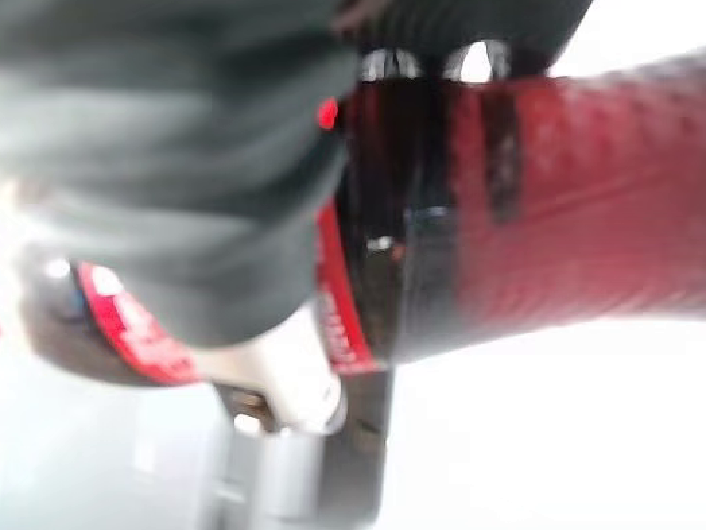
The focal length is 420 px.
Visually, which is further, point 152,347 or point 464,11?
point 152,347

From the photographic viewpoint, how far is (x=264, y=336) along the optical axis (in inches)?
3.15

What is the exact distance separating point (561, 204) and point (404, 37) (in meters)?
0.045

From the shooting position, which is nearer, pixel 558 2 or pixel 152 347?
pixel 558 2

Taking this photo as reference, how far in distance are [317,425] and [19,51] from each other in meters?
0.102

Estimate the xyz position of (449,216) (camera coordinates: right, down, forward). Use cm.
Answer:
(2.1, -1.0, 9.2)

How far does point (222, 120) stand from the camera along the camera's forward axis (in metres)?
0.045

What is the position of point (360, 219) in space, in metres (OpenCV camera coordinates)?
(0.002, -0.011, 0.099)

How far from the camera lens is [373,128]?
0.301 ft

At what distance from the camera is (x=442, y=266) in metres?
0.093

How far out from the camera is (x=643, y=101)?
82 millimetres

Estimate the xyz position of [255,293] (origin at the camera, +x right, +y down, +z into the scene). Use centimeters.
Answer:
(-1.6, 0.5, 7.2)

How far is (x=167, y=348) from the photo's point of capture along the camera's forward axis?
0.104 meters

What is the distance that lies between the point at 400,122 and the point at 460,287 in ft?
0.124

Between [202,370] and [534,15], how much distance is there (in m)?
0.088

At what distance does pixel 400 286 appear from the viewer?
9.9 centimetres

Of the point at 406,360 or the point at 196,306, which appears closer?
the point at 196,306

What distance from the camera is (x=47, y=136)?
55 millimetres

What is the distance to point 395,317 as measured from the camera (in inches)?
3.99

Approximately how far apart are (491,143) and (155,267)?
0.225 ft

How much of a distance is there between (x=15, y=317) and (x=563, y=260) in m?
0.127
